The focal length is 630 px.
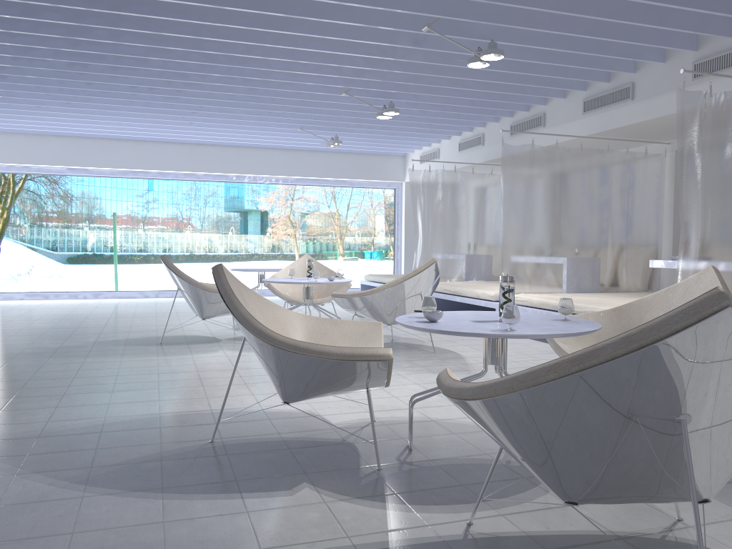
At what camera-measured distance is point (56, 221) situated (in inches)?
435

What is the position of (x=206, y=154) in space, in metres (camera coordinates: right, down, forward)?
(-2.53, -1.92, 10.08)

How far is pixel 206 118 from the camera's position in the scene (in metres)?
8.34

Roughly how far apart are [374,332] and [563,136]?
13.6 ft

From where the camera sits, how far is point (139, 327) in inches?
255

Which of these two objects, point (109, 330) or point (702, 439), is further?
point (109, 330)

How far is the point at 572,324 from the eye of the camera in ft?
8.17

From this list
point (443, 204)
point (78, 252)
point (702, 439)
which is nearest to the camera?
point (702, 439)

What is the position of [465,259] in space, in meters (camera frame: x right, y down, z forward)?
(1.32, -0.20, 8.45)

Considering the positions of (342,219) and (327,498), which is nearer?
(327,498)

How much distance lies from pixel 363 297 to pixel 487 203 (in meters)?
4.16

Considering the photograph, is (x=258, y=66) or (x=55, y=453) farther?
(x=258, y=66)

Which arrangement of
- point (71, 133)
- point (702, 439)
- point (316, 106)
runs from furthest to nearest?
point (71, 133)
point (316, 106)
point (702, 439)

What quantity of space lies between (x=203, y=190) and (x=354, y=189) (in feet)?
9.72

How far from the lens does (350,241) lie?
1277 cm

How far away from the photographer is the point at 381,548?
1749 millimetres

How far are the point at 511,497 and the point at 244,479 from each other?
929 mm

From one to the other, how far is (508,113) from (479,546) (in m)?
6.77

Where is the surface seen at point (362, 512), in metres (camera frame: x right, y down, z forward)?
(-0.01, 0.75, 1.98)

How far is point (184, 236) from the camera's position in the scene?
11.7 meters

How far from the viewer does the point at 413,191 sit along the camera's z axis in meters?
8.25

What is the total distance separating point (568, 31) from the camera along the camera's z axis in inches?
188

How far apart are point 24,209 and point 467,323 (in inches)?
415
